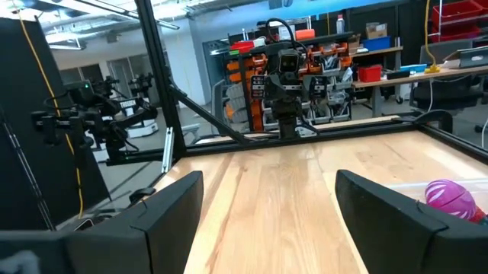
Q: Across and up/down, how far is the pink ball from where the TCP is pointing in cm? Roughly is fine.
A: 24cm right, then 12cm down
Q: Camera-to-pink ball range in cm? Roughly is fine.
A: 31cm
